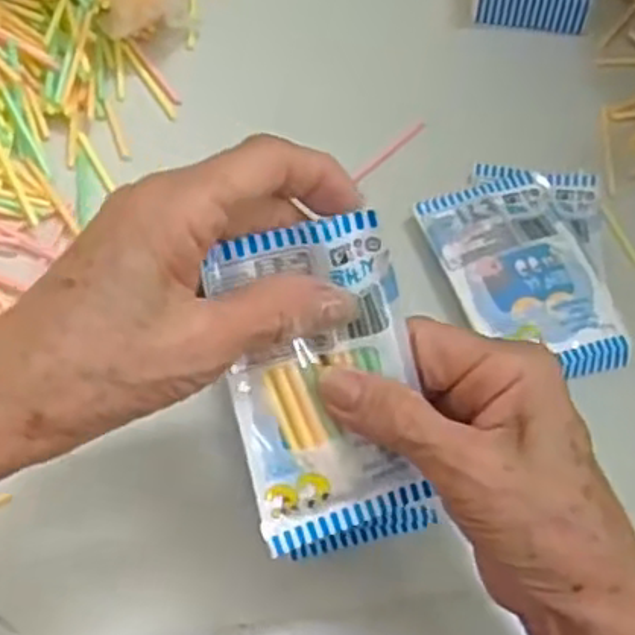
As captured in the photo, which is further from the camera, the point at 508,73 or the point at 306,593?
the point at 508,73

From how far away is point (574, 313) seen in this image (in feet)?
1.366

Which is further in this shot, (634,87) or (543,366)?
(634,87)

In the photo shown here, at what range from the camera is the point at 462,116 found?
49.6cm

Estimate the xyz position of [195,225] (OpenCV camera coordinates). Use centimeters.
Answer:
(-3.5, -2.6, 25.2)

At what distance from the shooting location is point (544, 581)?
0.902 feet

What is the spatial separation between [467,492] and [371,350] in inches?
2.26

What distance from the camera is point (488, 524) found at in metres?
0.272

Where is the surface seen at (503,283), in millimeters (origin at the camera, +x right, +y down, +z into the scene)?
(88, -16, 421)

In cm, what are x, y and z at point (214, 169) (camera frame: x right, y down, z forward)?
(-3.0, -4.4, 26.1)

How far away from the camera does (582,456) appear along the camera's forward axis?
0.919 ft

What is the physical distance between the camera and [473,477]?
0.272m

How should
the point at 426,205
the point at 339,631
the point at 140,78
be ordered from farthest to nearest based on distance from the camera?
1. the point at 140,78
2. the point at 426,205
3. the point at 339,631

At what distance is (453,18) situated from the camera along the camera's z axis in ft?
1.747

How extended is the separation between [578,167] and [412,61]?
4.59 inches

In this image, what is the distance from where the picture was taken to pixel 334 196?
0.942 ft

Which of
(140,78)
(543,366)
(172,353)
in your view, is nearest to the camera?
(172,353)

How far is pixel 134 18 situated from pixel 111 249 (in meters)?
0.287

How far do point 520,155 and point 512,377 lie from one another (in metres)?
0.228

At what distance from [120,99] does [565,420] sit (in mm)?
318

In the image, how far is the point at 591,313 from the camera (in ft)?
1.371

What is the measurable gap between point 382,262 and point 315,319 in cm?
3.1

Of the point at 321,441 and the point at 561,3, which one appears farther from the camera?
the point at 561,3
